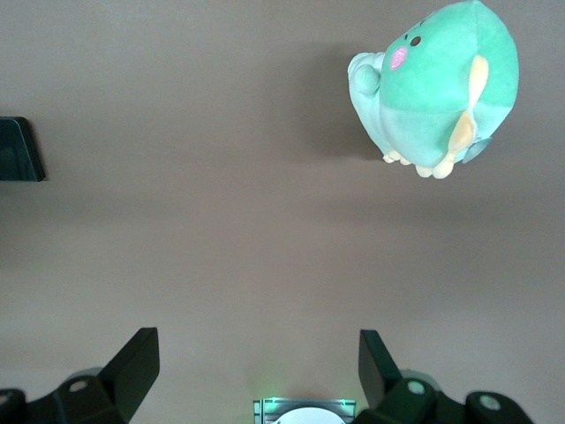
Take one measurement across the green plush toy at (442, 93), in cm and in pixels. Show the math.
Physical size ≈ 16.1 cm
Edge pixels: (368, 134), (516, 53)
Apparent size = √((516 − 368)² + (134 − 53)²) = 169 px
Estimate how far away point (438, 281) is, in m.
0.529
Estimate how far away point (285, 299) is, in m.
0.548
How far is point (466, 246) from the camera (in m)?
0.503
